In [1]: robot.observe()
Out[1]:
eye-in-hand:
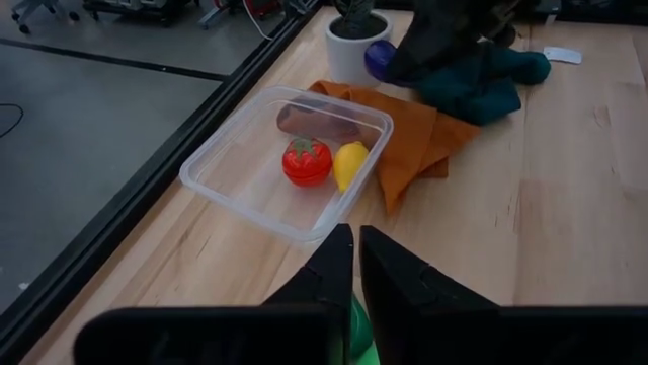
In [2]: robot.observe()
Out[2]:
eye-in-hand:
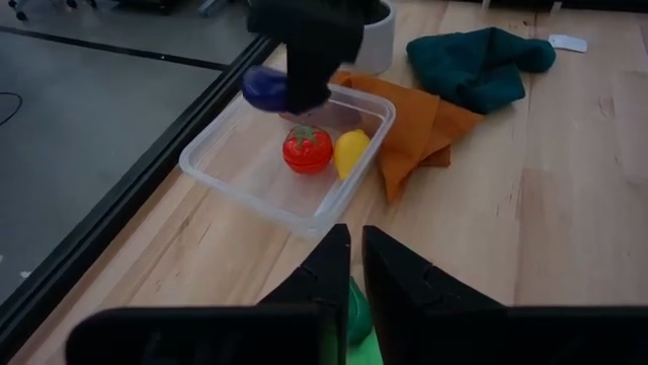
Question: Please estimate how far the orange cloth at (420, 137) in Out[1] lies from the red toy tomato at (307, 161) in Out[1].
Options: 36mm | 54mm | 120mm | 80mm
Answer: 120mm

